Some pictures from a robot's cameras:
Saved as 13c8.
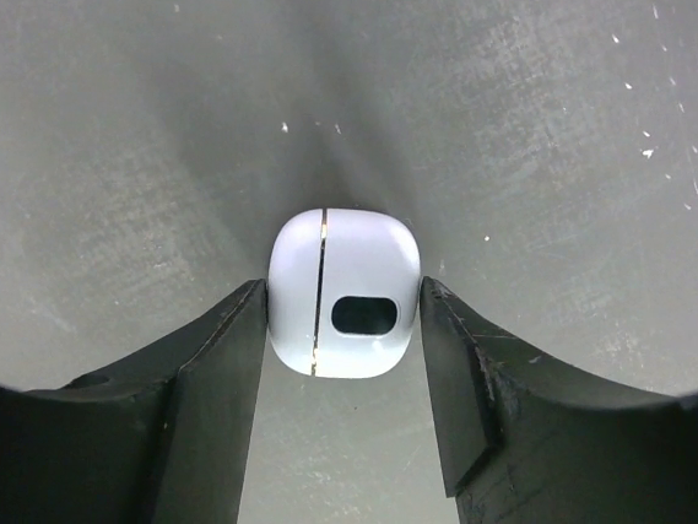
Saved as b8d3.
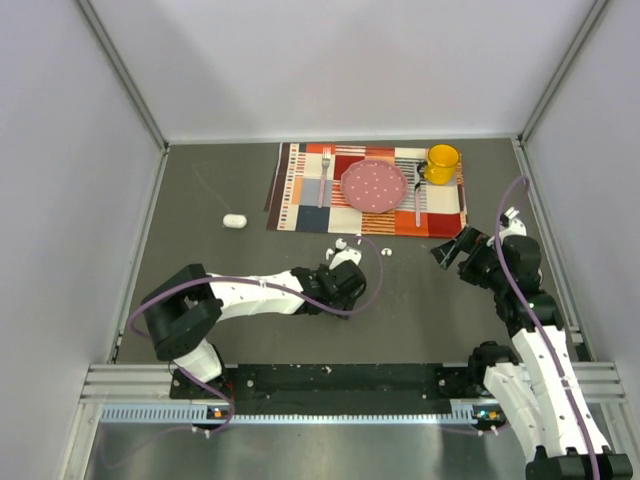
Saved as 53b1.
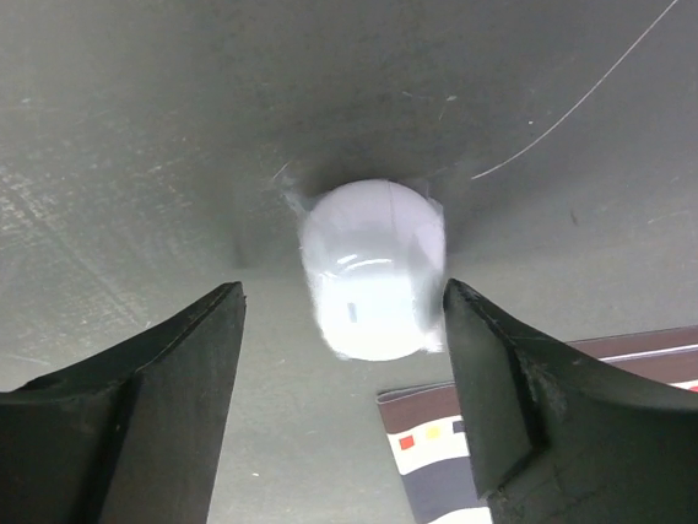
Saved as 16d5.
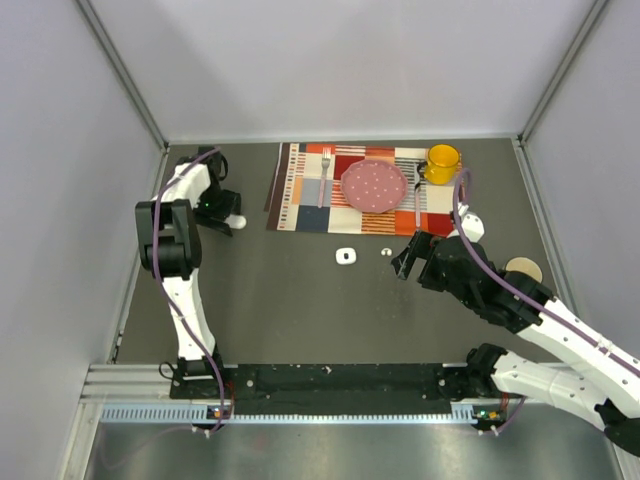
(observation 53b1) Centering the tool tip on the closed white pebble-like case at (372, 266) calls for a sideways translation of 0.8cm to the right.
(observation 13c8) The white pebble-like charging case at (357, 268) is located 1.7cm from the end effector's fingertips.
